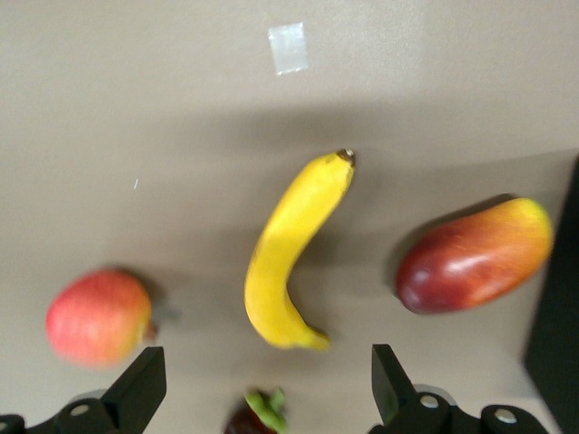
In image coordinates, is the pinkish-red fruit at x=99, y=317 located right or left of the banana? left
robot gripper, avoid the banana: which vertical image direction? down
